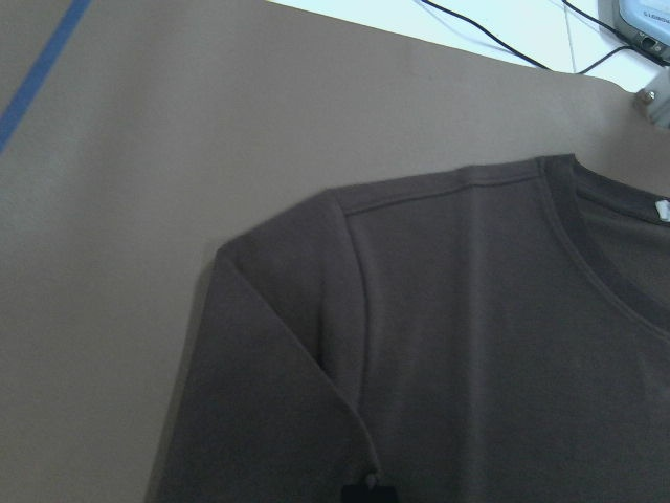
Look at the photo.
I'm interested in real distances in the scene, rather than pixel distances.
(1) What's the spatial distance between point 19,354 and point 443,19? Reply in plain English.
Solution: Around 19.2 inches.
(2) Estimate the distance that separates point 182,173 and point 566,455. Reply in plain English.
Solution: I'd say 8.9 inches.
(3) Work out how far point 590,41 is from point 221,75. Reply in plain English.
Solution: They're about 17.9 inches apart.
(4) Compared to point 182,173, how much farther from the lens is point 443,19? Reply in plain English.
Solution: It's 10.3 inches deeper.
